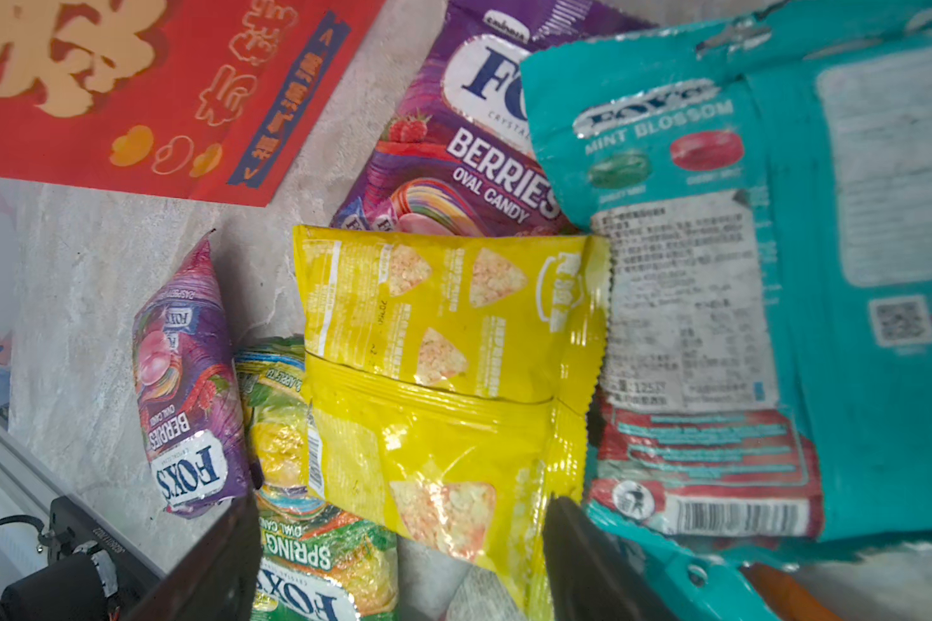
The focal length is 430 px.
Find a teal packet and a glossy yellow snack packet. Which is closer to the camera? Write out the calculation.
Teal packet: pixel (798, 156), depth: about 11.8 cm
Glossy yellow snack packet: pixel (455, 330), depth: about 15.4 cm
Depths: 11.8 < 15.4
Closer: teal packet
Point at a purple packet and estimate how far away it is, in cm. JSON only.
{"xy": [188, 394], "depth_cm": 25.8}
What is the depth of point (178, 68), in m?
0.17
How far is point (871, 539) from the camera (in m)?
0.12
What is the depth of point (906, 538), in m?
0.12
